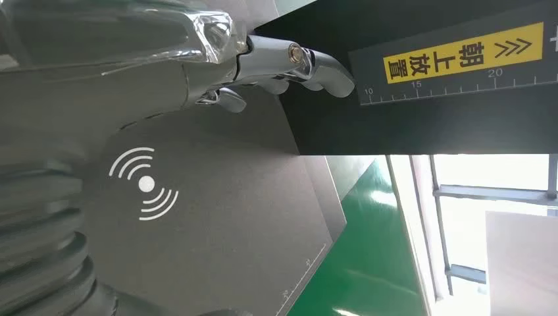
What's the z-distance of the surface at x=151, y=275 from the camera? Give it in millimetres. Reply in plain English.
=> Close to 210 millimetres.
The surface at x=508, y=84 from the surface at x=521, y=90, distance? Give it in millimetres. Reply in plain English.
=> Best guess: 8 millimetres.
How far back from the lens is the surface at x=521, y=90? Give it in millimetres. Reply in plain English.
=> Estimated at 182 millimetres.
Work out how far the surface at x=193, y=152 is from the camera's viewpoint. Give it in millimetres. Reply in plain English.
=> Close to 239 millimetres.
What's the distance to the surface at x=535, y=103 from the camera position? Give it in millimetres. Reply in plain English.
=> Looks like 181 millimetres.
The surface at x=507, y=23 — depth? Give it in millimetres. Reply in plain English.
=> Roughly 169 millimetres.
